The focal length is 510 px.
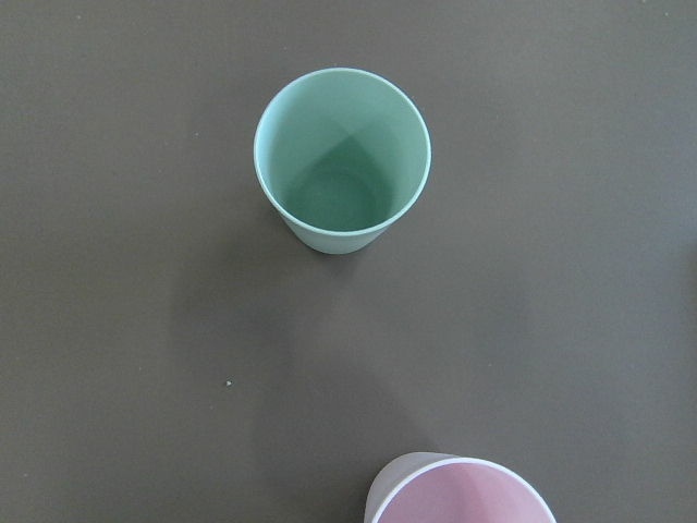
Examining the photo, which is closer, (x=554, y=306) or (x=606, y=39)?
(x=554, y=306)

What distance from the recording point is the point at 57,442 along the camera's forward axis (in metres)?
0.260

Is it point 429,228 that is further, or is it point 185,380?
point 429,228

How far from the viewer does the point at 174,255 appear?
0.934 feet

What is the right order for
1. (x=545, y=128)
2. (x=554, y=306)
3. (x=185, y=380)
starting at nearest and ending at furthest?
(x=185, y=380) → (x=554, y=306) → (x=545, y=128)

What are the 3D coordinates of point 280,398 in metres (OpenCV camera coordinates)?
(-0.037, 0.072, 0.272)

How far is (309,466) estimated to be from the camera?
26.6 cm

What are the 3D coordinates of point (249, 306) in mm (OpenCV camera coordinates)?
(-55, 23, 281)

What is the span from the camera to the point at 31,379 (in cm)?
26.6

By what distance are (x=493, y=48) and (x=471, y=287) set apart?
0.517 feet

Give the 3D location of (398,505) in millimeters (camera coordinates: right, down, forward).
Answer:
(26, 125, 264)

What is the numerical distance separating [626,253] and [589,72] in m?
0.121

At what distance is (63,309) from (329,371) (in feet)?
0.485

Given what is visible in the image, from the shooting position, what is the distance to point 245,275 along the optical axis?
11.23 inches

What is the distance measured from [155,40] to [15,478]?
0.258m

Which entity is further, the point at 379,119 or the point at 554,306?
the point at 554,306

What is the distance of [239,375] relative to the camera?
0.897 ft

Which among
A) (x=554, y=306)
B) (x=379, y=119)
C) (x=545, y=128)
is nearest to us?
(x=379, y=119)

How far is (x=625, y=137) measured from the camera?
1.046 ft

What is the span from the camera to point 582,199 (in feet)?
1.010

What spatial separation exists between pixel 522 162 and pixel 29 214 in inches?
11.37

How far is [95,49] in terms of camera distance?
30.8 centimetres

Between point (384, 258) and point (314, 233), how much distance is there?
0.282 feet
